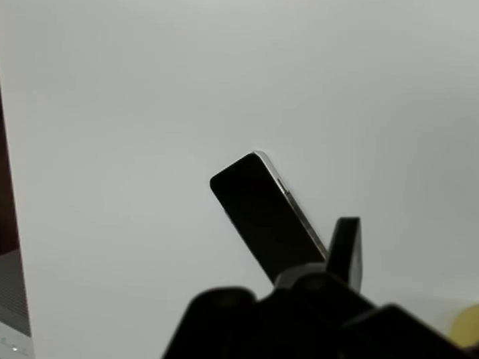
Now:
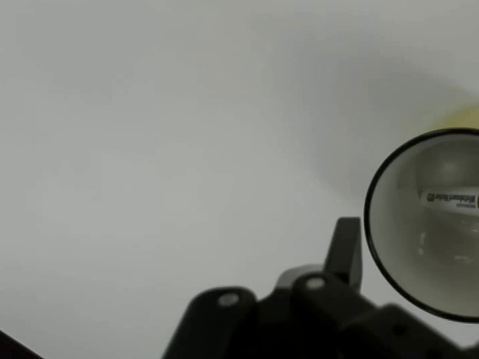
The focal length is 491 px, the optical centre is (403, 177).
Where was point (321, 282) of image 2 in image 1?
on the gripper
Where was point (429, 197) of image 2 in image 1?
out of view
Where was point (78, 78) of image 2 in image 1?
hidden
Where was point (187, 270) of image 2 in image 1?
out of view
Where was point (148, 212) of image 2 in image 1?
out of view
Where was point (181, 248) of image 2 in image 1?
out of view
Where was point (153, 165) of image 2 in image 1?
out of view
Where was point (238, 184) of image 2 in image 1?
out of view
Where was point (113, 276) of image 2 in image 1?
out of view
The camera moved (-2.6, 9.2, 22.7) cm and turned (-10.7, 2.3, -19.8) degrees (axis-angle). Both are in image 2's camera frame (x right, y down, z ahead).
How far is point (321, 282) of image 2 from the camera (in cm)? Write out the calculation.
Same point in image 1: it moves with the camera, so can't triangulate
Depth by eye ≈ 11.5 cm
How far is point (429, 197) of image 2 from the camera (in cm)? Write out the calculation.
Same point in image 1: out of view, so can't triangulate
Depth by eye ≈ 28.8 cm
